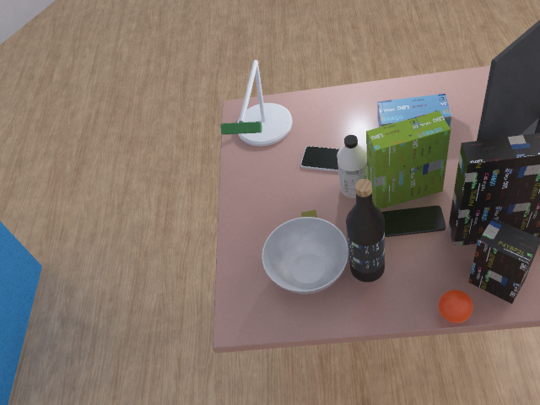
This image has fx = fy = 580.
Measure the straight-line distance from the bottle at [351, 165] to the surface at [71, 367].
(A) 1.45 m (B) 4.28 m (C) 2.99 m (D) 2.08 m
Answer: A
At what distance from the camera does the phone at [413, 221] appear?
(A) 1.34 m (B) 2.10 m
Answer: A
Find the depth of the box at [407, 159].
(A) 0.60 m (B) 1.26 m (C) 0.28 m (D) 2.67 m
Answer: B
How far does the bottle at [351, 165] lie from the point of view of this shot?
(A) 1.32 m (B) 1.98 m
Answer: A
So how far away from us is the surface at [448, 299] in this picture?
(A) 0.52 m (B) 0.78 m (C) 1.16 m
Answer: C
